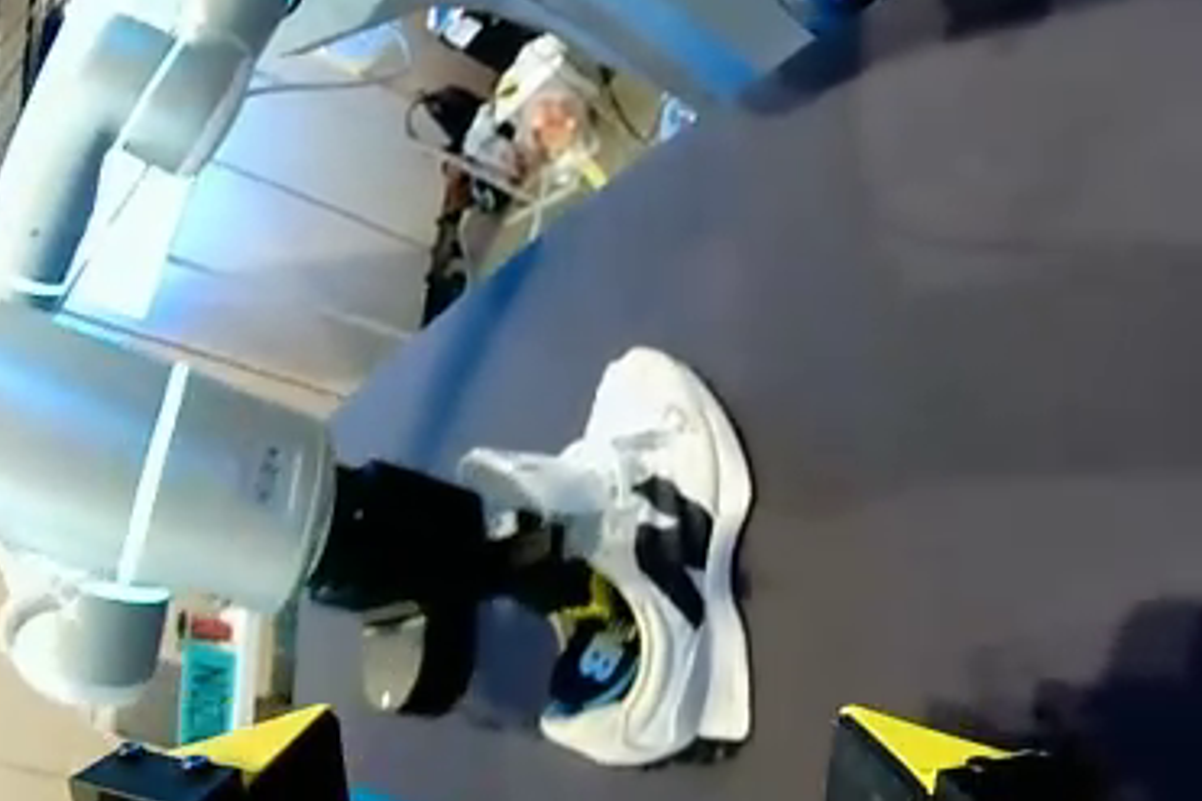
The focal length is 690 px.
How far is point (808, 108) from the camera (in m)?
0.484
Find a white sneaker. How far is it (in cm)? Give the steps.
Location: (649, 494)
Edges: (588, 423), (692, 744)
Size in the image = sqrt((692 - 588)**2 + (744 - 423)**2) = 337 px
Physical size ~ 21.0 cm
Distance = focal length * physical size / size in the image = 690 * 21.0 / 337 = 43.0 cm
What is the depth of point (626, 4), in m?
0.724
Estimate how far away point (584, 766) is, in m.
0.501
